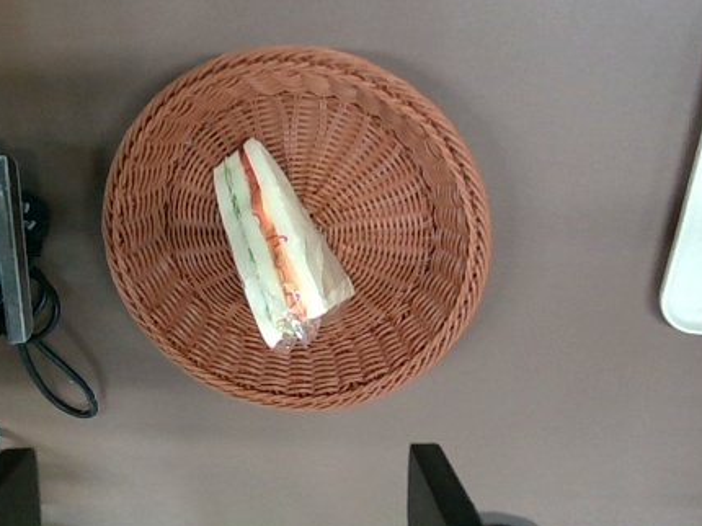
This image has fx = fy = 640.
Which one's nearer, the sandwich at (278, 244) or pixel (653, 250)? -> The sandwich at (278, 244).
Give me the range from the camera to the basket at (415, 172). No need to be exact. -> 0.49 metres.
Need depth of pixel (31, 456) from the camera. No need to be exact. -> 0.14 metres.
What depth does the camera see pixel (152, 209) at? No need to be exact. -> 0.50 metres.
quick q: pixel (645, 459) farther from cam than pixel (291, 160)? Answer yes or no. -> Yes.
Where along the depth axis is pixel (537, 170), counting from the camera? No need to be exact. -> 0.50 metres.
Is pixel (208, 245) more distant from the camera than 0.9 metres? Answer yes or no. -> No.
